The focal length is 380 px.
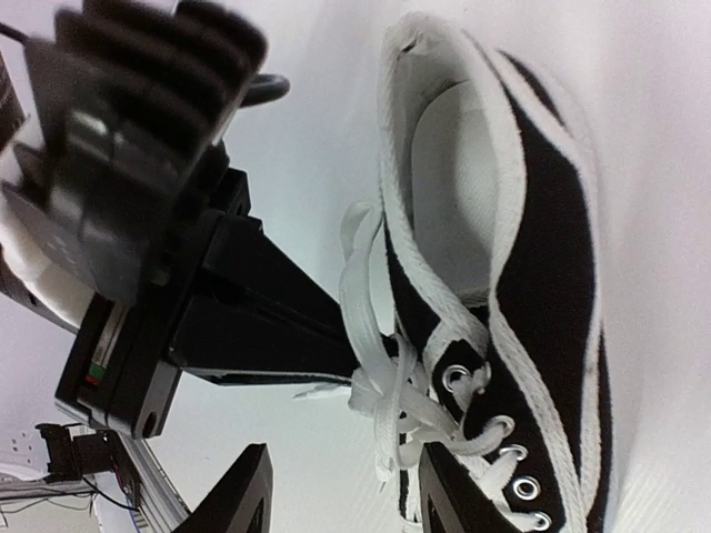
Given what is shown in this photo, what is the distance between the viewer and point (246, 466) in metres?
0.079

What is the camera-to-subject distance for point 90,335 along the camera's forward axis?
0.294 feet

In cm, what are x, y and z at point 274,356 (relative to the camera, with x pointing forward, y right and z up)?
(10.6, -2.1, -2.6)

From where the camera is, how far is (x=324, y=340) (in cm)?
11.3

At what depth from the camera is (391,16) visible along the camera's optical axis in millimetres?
200

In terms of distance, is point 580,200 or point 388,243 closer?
point 580,200

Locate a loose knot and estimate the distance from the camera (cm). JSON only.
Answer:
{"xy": [389, 389], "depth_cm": 10.6}

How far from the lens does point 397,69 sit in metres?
0.100

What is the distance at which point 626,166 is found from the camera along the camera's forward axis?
4.77 inches

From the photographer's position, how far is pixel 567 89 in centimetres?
13.6

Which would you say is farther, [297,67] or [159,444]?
[159,444]

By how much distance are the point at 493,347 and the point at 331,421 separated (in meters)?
0.148

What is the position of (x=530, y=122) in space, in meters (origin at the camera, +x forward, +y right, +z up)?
(0.087, 0.048, 0.038)

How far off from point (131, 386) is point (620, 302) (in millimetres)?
168

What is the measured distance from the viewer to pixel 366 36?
0.697ft

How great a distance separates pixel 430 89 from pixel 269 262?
0.087 meters

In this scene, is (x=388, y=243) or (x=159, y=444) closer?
(x=388, y=243)

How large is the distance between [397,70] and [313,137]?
0.466ft
